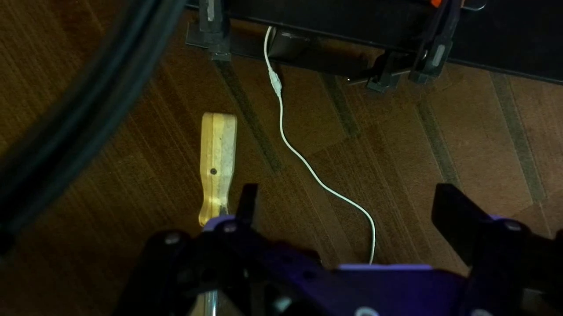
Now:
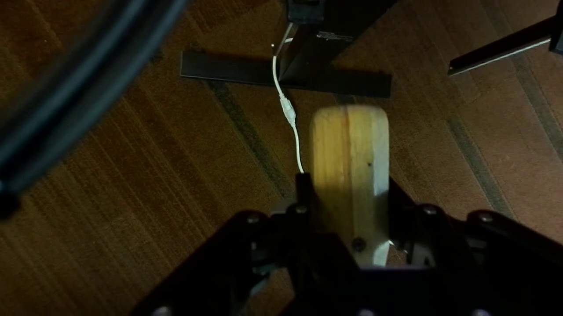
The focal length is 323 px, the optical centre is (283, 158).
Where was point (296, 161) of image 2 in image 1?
[279, 126]
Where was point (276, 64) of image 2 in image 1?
[267, 43]
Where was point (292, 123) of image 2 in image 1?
[278, 93]
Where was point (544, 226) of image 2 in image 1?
[489, 205]
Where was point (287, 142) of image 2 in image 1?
[273, 109]
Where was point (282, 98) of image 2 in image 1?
[270, 71]
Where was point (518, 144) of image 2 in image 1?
[479, 132]
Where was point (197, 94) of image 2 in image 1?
[200, 60]
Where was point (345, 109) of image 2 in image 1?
[214, 117]
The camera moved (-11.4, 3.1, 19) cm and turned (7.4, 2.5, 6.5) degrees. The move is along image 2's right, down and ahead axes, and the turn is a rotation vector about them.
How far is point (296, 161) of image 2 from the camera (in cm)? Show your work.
Match in image 1: (279, 126)
Lens distortion: small
Corrected for the turn = (279, 126) rotated by (-7.4, -2.5, -6.5) degrees = (264, 169)
Disparity in x = 264 - 296 = -32 px
Pixels from centre = 264 - 283 = -19 px
Depth = (focal length * move right - pixels from centre * move ahead) / disparity = (323 * (-11.4) - (-19) * 19) / (-32) = (-3682.2 - (-361)) / (-32) = -3321.2 / (-32) = 103.8 cm
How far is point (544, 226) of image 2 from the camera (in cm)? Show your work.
Match in image 1: (489, 205)
Lens distortion: small
Corrected for the turn = (489, 205) rotated by (-7.4, -2.5, -6.5) degrees = (480, 224)
Disparity in x = 480 - 544 = -64 px
Pixels from centre = 480 - 283 = 197 px
Depth = (focal length * move right - pixels from centre * move ahead) / disparity = (323 * (-11.4) - 197 * 19) / (-64) = (-3682.2 - 3743) / (-64) = -7425.2 / (-64) = 116.0 cm
